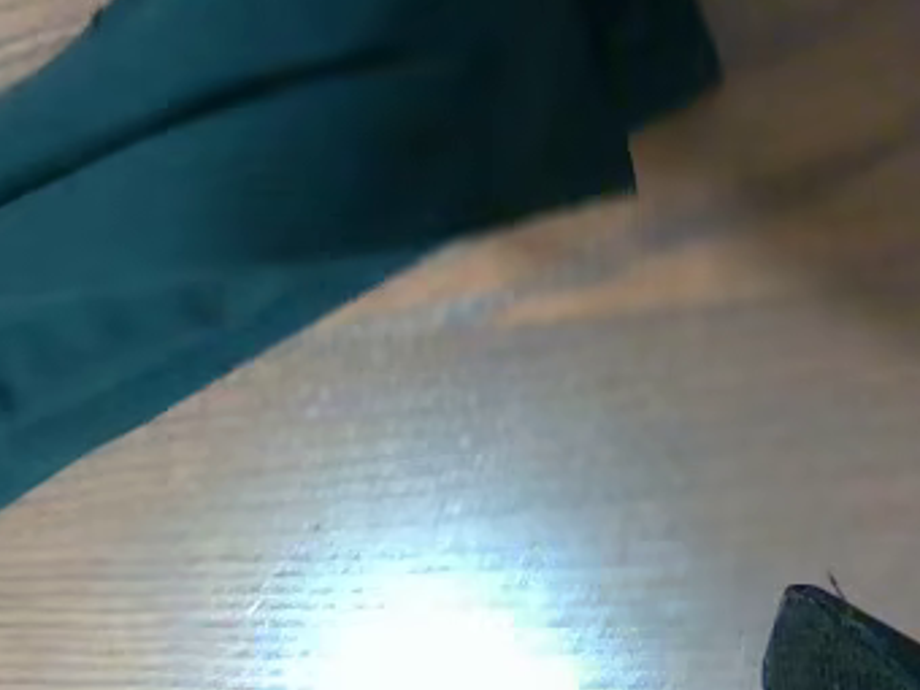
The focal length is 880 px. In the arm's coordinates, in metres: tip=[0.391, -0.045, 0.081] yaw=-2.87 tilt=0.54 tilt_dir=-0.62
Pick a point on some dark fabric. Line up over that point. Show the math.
Dark fabric: at (374, 69)
Spot straight below the gripper: (493, 494)
Offset right in the image ~ -0.026 m
Offset up in the image ~ 0.089 m
Image right, in the arm's axes = (cos(yaw), sin(yaw)) = (cos(-2.87), sin(-2.87)) = (-0.963, -0.268)
Image up, in the arm's axes = (-sin(yaw), cos(yaw)) = (0.268, -0.963)
Move = offset right * image right + offset up * image up = -0.026 * (-0.963, -0.268) + 0.089 * (0.268, -0.963) = (0.049, -0.079) m
Target = tip + move = (0.391, -0.045) + (0.049, -0.079) = (0.440, -0.124) m
Length of the move = sqrt(0.049**2 + (-0.079)**2) = 0.093 m
Lined up to begin with (within 0.02 m)? 0.093 >= 0.02, so no
